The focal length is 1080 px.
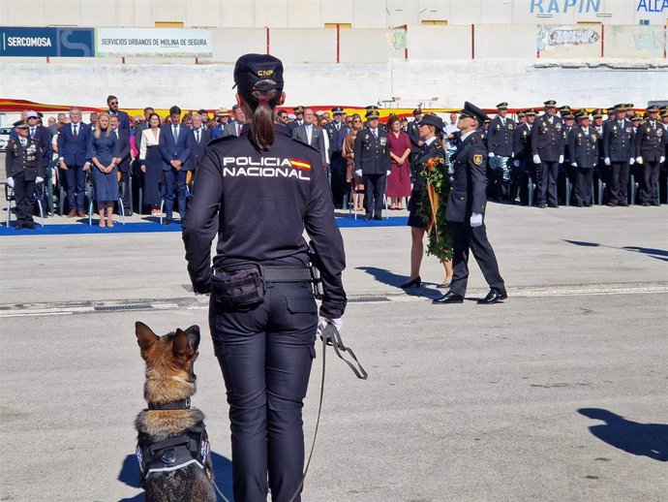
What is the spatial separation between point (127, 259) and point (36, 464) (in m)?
8.92

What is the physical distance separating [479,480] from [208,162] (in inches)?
96.7

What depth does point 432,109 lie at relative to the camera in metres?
44.6

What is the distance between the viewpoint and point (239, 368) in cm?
454

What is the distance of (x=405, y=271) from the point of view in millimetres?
13734

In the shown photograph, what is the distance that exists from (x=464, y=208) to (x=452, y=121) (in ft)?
65.2

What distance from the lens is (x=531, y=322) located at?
34.0 feet

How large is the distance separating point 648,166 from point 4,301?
16.3m

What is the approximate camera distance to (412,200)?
40.7 feet

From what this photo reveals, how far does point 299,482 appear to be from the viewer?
4.72 metres

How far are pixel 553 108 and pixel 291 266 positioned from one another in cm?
1958

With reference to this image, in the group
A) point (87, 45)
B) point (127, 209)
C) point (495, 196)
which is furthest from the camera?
point (87, 45)

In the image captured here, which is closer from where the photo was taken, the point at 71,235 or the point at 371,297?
the point at 371,297

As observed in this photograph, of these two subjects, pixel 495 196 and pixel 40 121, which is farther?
pixel 495 196

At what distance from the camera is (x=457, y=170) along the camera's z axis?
11320 mm

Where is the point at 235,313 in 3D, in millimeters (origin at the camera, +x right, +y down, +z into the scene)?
(-411, 261, 4512)

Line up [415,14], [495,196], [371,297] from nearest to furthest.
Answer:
[371,297] → [495,196] → [415,14]

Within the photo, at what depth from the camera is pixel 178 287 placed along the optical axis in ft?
40.6

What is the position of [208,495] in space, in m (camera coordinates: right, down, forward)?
(-0.52, 1.02, 4.51)

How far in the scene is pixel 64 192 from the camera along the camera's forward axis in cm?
2130

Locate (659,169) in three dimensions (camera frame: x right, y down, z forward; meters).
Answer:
(7.30, -1.83, 24.16)

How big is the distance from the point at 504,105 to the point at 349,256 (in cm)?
1119

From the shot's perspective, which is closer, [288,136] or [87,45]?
[288,136]
